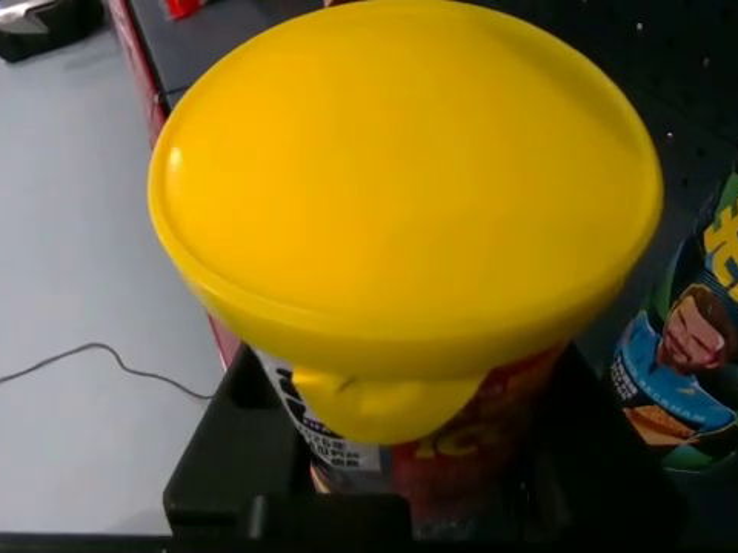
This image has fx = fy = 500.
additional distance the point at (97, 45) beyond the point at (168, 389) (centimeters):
111.7
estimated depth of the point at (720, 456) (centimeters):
22.4
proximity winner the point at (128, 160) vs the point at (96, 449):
point at (96, 449)
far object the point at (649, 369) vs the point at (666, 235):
point at (666, 235)
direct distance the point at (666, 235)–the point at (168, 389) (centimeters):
120.6
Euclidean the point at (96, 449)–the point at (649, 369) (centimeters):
130.5
